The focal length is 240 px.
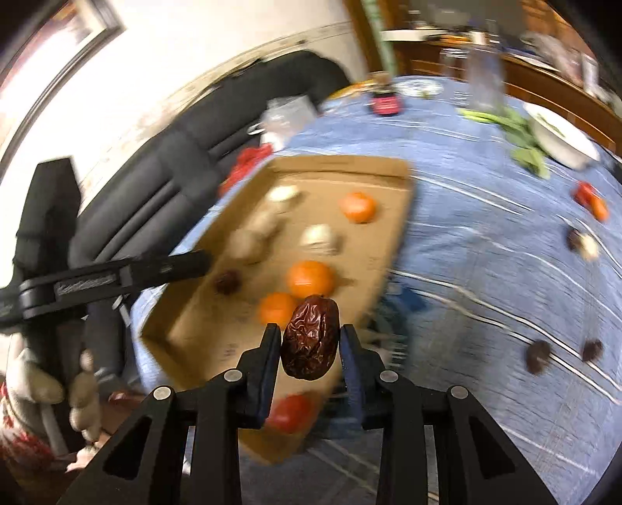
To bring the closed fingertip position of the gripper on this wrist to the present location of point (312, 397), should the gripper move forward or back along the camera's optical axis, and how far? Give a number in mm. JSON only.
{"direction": "forward", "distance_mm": 34}

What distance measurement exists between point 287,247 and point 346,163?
0.122 m

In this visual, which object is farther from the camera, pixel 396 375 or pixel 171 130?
pixel 171 130

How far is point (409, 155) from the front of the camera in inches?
10.77

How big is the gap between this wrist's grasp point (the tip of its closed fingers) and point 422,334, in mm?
94

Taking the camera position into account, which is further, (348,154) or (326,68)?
(326,68)

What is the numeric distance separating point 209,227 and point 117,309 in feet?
3.505

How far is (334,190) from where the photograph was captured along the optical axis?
28.1 centimetres

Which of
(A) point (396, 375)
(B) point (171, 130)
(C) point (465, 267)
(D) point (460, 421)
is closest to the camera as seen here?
(D) point (460, 421)

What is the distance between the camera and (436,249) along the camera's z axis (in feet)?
0.643

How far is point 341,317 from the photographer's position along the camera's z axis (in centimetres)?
19.3

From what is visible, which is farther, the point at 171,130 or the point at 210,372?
the point at 171,130

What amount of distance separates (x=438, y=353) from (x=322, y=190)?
0.227 metres

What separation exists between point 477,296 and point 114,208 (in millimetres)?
1280

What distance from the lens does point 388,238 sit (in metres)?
0.220

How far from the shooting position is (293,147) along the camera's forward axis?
372 mm

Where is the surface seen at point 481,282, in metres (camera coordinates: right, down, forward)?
(0.148, 0.013, 0.164)

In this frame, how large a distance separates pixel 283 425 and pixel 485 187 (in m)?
0.310

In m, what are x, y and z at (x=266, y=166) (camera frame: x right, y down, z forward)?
(-0.058, -0.144, 0.315)

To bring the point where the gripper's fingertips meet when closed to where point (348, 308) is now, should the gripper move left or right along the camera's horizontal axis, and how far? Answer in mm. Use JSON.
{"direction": "right", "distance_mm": 33}

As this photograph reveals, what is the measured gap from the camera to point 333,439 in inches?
5.65

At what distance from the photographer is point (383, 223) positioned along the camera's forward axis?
23.2 centimetres

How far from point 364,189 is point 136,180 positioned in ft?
3.497

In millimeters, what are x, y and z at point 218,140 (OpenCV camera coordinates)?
(-400, -574, 915)

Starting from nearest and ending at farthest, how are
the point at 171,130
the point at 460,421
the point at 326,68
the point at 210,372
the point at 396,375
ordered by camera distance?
the point at 460,421 → the point at 396,375 → the point at 210,372 → the point at 171,130 → the point at 326,68

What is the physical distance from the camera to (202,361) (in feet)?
0.685

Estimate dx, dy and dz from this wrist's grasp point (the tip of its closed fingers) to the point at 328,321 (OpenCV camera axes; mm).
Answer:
(9, -12, -21)
